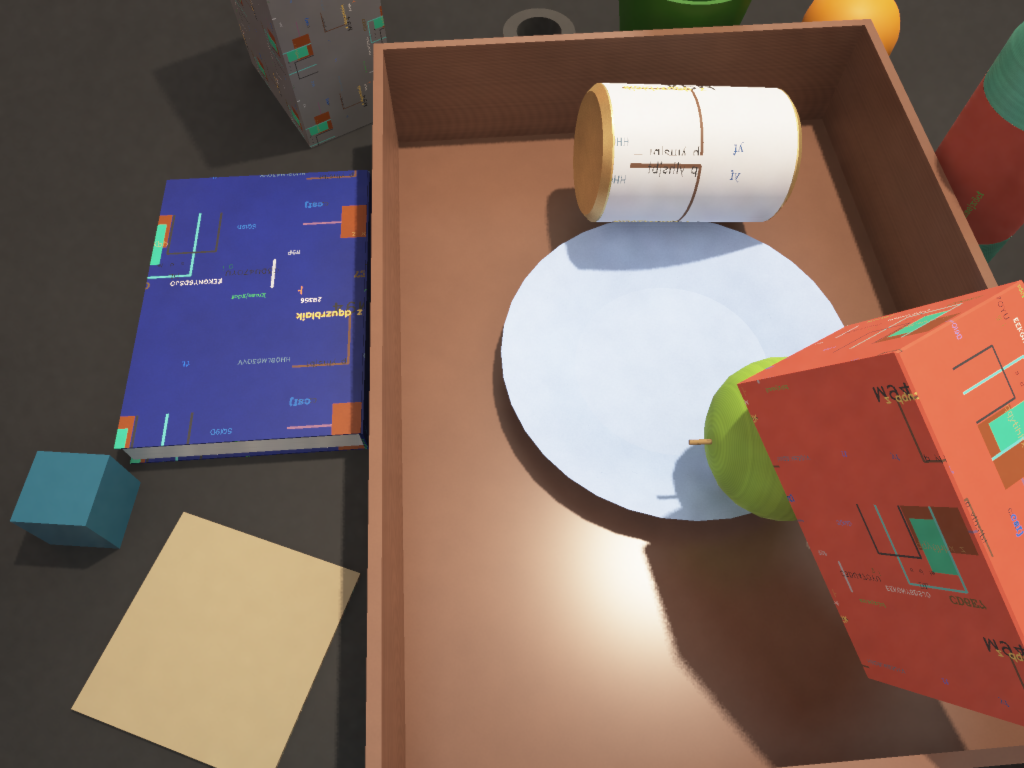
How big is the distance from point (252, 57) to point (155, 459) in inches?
11.95

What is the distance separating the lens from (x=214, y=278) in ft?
1.431

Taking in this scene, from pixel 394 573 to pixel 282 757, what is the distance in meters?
0.094

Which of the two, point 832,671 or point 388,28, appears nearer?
point 832,671

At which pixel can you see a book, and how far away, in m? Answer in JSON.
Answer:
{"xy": [254, 320], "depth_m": 0.422}

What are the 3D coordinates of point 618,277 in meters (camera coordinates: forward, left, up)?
(0.448, -0.062, 0.062)

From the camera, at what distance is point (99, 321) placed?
1.461 ft

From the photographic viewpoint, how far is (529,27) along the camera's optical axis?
55.6 cm

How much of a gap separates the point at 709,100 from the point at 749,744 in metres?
0.315

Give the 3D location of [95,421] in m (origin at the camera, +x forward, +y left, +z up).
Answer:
(0.414, 0.226, -0.020)

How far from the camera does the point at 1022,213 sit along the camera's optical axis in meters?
0.403

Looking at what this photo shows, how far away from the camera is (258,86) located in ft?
1.778

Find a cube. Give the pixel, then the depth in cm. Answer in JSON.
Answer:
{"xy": [76, 500], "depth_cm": 35.5}

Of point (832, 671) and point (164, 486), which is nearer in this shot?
point (832, 671)

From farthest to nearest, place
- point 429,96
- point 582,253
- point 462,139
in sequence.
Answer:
1. point 462,139
2. point 429,96
3. point 582,253

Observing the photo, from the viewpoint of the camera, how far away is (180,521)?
385mm

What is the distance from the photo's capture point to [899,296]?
1.453 ft

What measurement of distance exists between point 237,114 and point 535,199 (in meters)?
0.220

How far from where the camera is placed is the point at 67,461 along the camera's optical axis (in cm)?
36.5
